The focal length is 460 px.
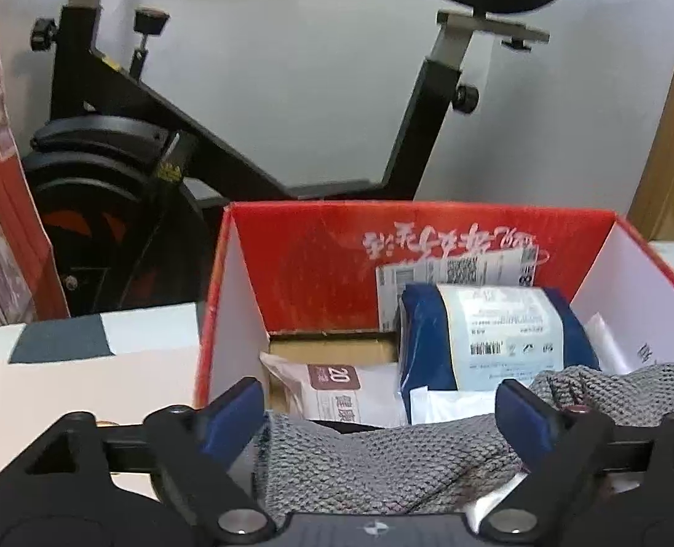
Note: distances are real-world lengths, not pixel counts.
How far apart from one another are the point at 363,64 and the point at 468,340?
811 millimetres

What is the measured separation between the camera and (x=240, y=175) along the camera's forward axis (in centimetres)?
74.1

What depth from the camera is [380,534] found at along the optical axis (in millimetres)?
58

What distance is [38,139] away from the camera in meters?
0.601

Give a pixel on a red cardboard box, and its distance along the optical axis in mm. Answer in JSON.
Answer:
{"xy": [424, 243], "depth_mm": 326}

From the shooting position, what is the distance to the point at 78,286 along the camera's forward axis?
2.447 ft

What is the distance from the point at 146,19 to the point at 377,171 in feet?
2.218

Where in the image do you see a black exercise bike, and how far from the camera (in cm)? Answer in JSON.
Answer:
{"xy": [139, 139], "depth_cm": 64.5}

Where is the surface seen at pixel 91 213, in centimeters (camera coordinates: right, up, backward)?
(-41.7, 10.1, -69.3)

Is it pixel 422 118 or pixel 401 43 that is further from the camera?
pixel 401 43

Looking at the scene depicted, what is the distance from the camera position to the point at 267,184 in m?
0.761

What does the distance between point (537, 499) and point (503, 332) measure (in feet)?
0.837

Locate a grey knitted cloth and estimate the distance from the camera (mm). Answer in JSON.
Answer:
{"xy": [386, 453], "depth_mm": 194}

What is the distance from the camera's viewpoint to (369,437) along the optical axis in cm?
20.7

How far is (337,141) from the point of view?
1.033m

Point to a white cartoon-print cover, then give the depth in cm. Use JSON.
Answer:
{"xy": [48, 404], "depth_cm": 30.7}

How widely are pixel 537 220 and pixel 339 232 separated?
5.92 inches

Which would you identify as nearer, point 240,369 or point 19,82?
point 240,369

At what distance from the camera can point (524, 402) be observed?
11.2 cm

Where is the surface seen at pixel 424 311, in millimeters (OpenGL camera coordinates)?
(59, -26, -307)

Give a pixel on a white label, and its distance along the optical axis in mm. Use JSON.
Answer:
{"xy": [497, 342], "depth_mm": 300}

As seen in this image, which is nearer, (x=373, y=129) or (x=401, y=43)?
(x=401, y=43)
